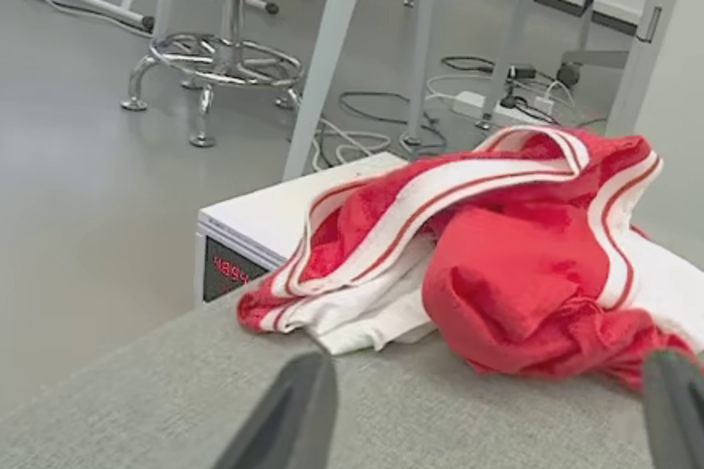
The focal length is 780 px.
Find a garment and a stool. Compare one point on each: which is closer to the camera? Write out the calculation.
Garment: at (477, 244), depth ~ 32.9 cm
Stool: at (221, 60), depth ~ 145.1 cm
Compare the depths: 32.9 < 145.1
Closer to the camera: garment
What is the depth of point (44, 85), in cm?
150.9
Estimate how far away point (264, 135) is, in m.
1.507
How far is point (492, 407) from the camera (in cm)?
33.6
